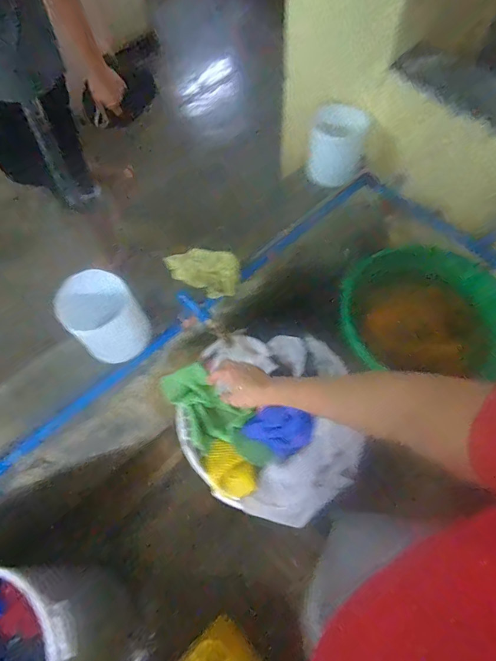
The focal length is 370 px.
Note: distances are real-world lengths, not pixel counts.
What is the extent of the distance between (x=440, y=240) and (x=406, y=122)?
356 millimetres

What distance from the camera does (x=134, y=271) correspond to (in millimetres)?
1837

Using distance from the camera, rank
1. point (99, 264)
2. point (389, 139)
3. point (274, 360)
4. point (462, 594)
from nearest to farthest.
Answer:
point (462, 594)
point (274, 360)
point (389, 139)
point (99, 264)

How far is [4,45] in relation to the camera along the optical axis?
102.3 centimetres

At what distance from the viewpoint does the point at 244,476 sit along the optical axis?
843mm

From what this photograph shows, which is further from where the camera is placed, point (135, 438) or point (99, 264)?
point (99, 264)

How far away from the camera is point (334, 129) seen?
1037mm

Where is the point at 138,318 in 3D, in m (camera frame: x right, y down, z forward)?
(-0.252, -0.028, 0.857)

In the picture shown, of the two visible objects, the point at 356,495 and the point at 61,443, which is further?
the point at 61,443

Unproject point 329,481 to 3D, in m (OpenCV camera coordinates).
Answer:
(0.179, 0.330, 0.820)

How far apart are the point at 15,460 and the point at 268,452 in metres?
0.659

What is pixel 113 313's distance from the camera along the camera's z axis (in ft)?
2.716

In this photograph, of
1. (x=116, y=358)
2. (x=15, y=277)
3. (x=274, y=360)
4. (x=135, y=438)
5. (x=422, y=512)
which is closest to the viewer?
(x=422, y=512)

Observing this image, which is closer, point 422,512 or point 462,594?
point 462,594

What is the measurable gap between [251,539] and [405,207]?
1.200m

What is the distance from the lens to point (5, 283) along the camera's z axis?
2418 mm

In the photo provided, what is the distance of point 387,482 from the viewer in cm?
78.5

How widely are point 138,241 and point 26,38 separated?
86.0 centimetres

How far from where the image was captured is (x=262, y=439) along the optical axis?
2.833 feet

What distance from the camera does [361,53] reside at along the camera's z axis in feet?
3.397

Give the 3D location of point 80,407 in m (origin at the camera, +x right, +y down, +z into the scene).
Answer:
(-0.497, 0.230, 1.112)

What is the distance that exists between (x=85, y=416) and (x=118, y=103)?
960mm

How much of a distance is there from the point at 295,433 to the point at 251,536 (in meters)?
0.661
